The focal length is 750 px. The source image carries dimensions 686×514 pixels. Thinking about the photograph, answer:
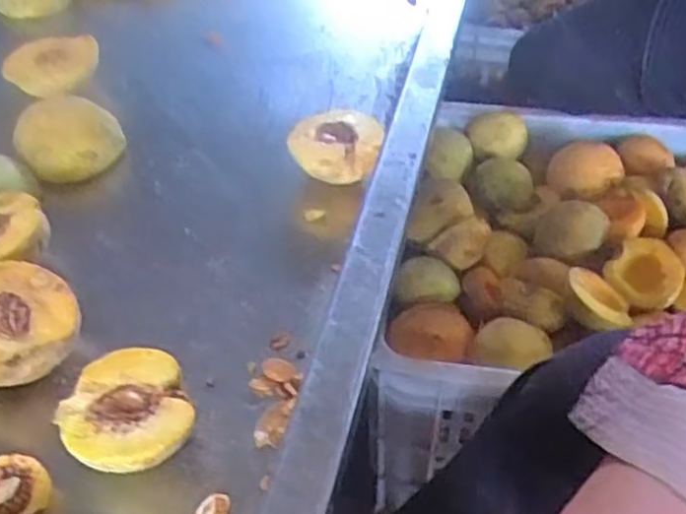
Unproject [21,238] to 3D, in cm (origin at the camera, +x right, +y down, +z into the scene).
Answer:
(-18.4, -1.0, 43.2)

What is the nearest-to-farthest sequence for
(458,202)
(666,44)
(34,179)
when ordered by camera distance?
(34,179) → (458,202) → (666,44)

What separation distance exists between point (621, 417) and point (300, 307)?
8.48 inches

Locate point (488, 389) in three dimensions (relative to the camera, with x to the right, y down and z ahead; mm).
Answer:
(110, 100, 562)

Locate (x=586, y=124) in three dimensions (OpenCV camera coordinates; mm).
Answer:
(262, -142, 797)

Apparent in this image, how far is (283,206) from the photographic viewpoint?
0.518 meters

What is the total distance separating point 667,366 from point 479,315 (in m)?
0.377

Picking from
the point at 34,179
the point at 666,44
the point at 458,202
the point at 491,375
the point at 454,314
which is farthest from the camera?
the point at 666,44

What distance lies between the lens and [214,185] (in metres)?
0.525

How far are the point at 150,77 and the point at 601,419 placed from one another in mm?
462

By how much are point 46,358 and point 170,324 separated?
0.224 feet

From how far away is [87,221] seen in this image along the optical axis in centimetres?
49.2

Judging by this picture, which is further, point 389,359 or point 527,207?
point 527,207

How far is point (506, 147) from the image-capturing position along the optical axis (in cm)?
78.0

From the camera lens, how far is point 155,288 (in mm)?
449

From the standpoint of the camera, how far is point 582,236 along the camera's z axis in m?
0.668

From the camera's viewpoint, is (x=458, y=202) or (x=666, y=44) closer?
(x=458, y=202)

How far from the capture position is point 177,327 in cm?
42.4

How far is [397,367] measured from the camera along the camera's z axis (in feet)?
1.876

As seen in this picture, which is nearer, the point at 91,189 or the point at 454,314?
the point at 91,189

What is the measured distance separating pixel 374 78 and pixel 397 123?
0.466 feet

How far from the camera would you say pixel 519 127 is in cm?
79.3

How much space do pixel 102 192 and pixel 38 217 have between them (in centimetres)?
7.2
